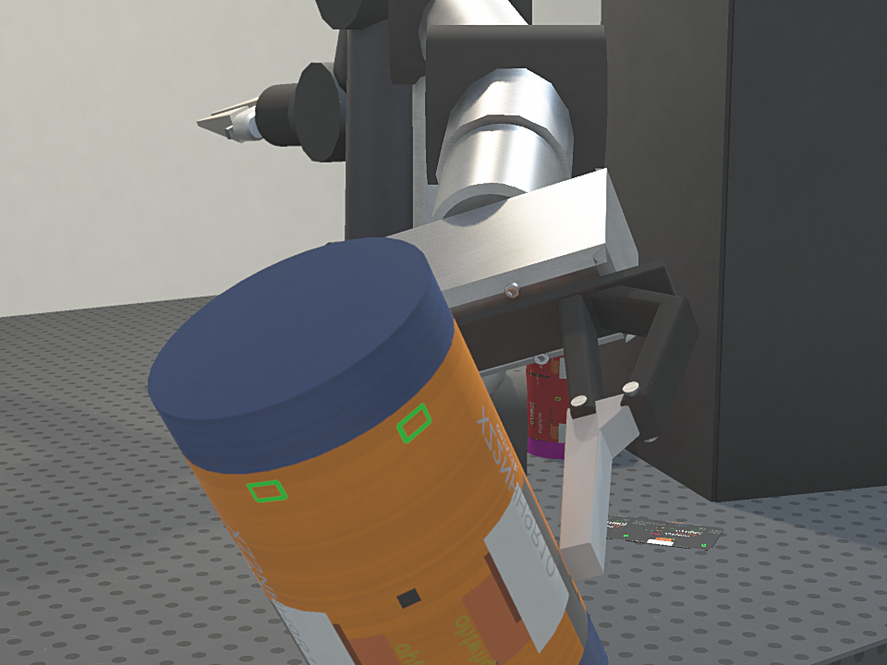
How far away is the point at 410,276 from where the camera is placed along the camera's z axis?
31.9 centimetres

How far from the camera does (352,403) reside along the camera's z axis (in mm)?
298

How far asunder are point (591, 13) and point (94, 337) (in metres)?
2.65

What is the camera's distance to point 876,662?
88.0 cm

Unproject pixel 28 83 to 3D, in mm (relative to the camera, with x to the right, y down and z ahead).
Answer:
(-944, -566, 3298)

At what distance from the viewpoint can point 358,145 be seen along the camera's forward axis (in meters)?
1.16

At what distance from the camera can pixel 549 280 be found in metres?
0.46

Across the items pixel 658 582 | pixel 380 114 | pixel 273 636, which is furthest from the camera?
pixel 380 114

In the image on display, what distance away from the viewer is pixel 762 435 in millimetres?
1156

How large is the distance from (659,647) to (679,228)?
16.52 inches

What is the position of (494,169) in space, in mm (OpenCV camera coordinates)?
(19, -59, 524)

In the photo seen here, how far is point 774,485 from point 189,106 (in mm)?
2604

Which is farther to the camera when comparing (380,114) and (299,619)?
(380,114)

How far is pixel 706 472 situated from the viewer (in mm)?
1161

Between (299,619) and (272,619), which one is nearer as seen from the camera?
(299,619)

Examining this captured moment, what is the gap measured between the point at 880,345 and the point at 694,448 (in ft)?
0.56

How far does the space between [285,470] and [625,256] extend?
21.2 cm

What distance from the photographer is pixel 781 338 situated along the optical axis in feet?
3.76

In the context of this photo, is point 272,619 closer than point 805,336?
Yes

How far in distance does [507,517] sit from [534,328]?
13.8cm

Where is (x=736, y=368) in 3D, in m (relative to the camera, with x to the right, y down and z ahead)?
(0.230, 0.029, 1.138)

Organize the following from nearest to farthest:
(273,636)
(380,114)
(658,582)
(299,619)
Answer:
(299,619), (273,636), (658,582), (380,114)

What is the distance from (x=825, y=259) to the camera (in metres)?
1.14
